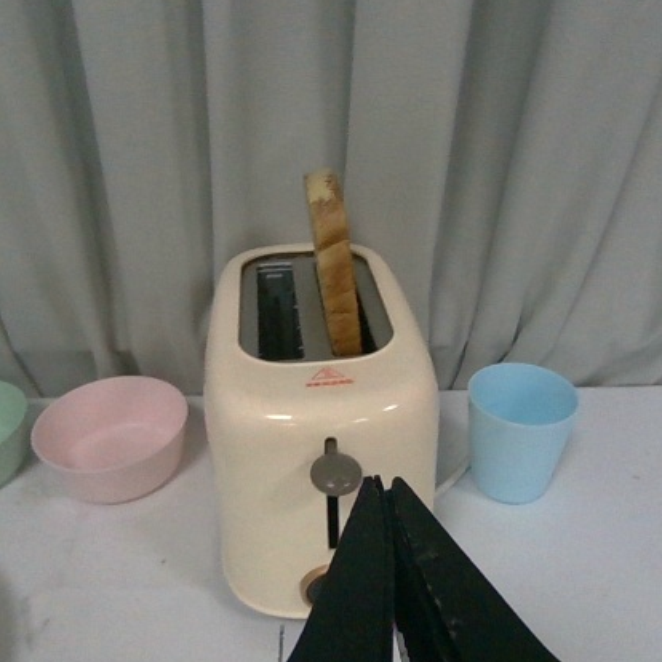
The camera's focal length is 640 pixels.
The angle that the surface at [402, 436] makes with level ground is 81°.
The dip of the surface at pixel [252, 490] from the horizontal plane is 86°.
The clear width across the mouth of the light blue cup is 7.2 centimetres.
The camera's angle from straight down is 60°.
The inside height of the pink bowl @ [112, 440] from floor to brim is 4.4 centimetres.
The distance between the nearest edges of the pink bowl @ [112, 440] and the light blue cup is 21.1 centimetres.
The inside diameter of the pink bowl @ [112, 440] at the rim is 10.8 centimetres.
